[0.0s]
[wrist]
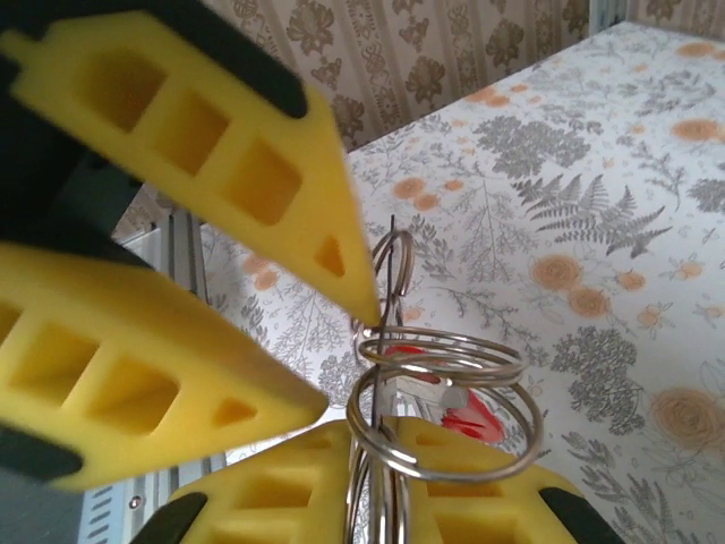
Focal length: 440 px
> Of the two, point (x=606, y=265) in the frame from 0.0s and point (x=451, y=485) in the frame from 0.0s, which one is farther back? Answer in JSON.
{"answer": "point (x=606, y=265) in the frame from 0.0s"}
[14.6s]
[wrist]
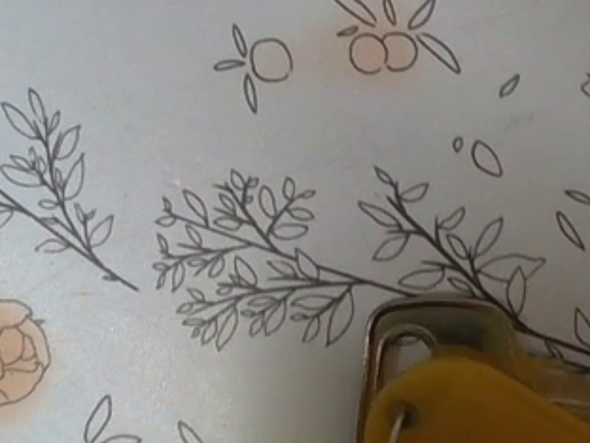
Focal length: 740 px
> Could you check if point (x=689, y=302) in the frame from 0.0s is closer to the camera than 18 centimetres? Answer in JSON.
{"answer": false}
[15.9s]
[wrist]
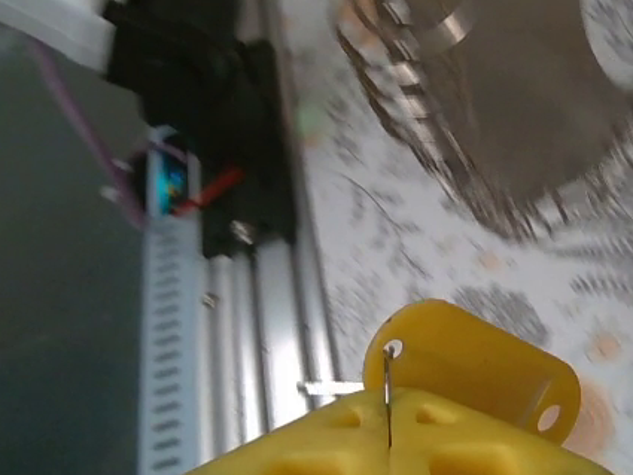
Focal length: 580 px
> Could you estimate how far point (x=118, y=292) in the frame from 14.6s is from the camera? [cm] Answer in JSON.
{"answer_cm": 10.6}
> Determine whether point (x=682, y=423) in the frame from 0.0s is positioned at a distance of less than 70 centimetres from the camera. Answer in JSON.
{"answer": true}
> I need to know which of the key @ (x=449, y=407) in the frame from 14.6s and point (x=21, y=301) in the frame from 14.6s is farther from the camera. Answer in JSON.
{"answer": "point (x=21, y=301) in the frame from 14.6s"}
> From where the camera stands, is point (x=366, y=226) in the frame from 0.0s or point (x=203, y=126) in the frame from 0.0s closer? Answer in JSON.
{"answer": "point (x=203, y=126) in the frame from 0.0s"}
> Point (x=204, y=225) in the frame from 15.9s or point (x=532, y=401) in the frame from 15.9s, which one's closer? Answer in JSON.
{"answer": "point (x=532, y=401) in the frame from 15.9s"}
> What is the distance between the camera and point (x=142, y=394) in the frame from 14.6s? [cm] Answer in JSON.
{"answer_cm": 10.6}
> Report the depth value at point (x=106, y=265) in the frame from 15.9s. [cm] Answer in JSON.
{"answer_cm": 45.4}
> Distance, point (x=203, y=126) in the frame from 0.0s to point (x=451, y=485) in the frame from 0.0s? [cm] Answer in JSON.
{"answer_cm": 6.7}
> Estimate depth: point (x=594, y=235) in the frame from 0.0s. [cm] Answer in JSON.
{"answer_cm": 40.1}
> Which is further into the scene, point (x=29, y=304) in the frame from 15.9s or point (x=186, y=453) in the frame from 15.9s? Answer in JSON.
{"answer": "point (x=29, y=304) in the frame from 15.9s"}
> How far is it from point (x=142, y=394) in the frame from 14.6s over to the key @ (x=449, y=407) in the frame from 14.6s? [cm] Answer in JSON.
{"answer_cm": 4.3}
